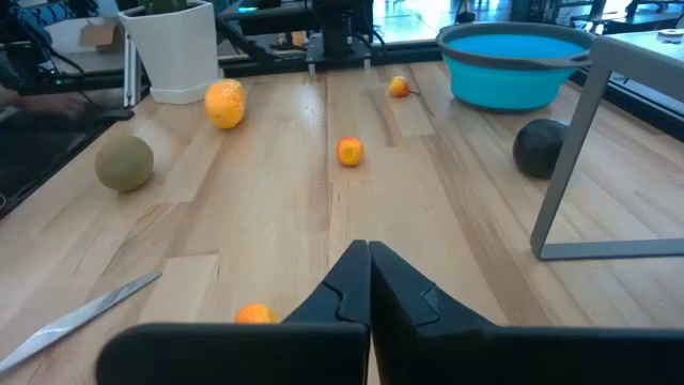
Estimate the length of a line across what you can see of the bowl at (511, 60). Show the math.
Physical size ≈ 15.2 cm
Edge pixels: (448, 66), (580, 66)
Size in the image = 580 − 448 = 132 px
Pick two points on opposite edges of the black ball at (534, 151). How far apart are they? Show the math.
Physical size ≈ 5.6 cm
Edge pixels: (527, 175), (546, 119)
Size in the image = √((546 − 527)² + (175 − 119)²) = 59 px
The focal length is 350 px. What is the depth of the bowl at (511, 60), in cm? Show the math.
Distance = focal length × physical size / size in the image = 350 × 15.2 / 132 = 40.3 cm
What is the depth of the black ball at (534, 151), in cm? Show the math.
Distance = focal length × physical size / size in the image = 350 × 5.6 / 59 = 33.2 cm
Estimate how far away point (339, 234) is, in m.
0.296
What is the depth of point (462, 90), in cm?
47.7
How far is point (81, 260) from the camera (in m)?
0.292
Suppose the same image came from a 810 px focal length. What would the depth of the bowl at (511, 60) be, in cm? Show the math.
Distance = focal length × physical size / size in the image = 810 × 15.2 / 132 = 93.3 cm
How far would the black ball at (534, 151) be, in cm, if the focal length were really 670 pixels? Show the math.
Distance = focal length × physical size / size in the image = 670 × 5.6 / 59 = 63.6 cm
